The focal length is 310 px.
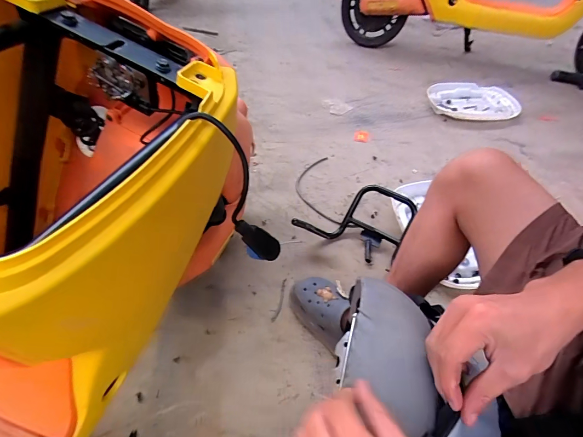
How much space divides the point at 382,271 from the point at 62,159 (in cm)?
69.1

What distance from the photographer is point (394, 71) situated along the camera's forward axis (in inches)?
63.95

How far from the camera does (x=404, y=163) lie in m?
1.106

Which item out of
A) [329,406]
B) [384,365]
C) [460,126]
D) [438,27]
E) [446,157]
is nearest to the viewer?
[329,406]

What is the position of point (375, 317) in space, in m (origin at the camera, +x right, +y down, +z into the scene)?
(0.088, 0.104, 0.326)

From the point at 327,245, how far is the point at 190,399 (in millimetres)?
477

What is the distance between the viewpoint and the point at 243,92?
1.434 meters

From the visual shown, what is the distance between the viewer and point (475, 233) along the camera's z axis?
492mm

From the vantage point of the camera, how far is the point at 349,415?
209 millimetres

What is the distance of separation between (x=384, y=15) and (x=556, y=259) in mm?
1802

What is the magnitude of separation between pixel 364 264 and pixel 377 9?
61.48 inches

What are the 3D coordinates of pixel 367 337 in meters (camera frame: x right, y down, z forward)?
(0.076, 0.119, 0.313)

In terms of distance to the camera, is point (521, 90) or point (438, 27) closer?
point (521, 90)

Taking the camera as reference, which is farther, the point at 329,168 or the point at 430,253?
the point at 329,168

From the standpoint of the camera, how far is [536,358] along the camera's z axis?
251 mm

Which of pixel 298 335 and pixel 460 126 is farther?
pixel 460 126

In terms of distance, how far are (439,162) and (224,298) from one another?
2.818 feet

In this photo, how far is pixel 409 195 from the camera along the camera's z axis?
963 millimetres

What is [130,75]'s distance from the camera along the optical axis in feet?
1.113

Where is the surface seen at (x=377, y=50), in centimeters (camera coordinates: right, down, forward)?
(49.7, -97.4, 181.1)

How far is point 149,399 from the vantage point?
612mm

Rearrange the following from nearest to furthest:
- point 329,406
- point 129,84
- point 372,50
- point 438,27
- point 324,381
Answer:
point 329,406, point 129,84, point 324,381, point 372,50, point 438,27

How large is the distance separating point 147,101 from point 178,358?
1.740ft
